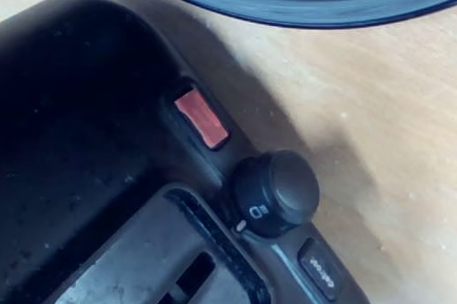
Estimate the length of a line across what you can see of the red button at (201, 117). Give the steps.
Real size ≈ 2.6 cm
Edge pixels: (183, 93), (221, 142)
Apparent size = √((221 - 183)² + (142 - 93)²) = 62 px
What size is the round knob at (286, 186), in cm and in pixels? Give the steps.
Real size ≈ 3.7 cm
Edge pixels: (236, 207), (314, 175)
Apparent size = √((314 - 236)² + (207 - 175)²) = 84 px
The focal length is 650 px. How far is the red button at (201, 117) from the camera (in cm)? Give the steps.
Depth = focal length × real size / apparent size = 650 × 2.6 / 62 = 27.3 cm
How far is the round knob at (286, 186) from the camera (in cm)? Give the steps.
Depth = focal length × real size / apparent size = 650 × 3.7 / 84 = 28.6 cm
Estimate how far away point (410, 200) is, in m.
0.328
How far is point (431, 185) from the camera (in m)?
0.317
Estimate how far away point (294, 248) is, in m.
0.295
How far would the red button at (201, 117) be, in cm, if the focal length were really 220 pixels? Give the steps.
Depth = focal length × real size / apparent size = 220 × 2.6 / 62 = 9.2 cm
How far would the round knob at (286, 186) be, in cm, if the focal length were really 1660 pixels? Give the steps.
Depth = focal length × real size / apparent size = 1660 × 3.7 / 84 = 73.1 cm
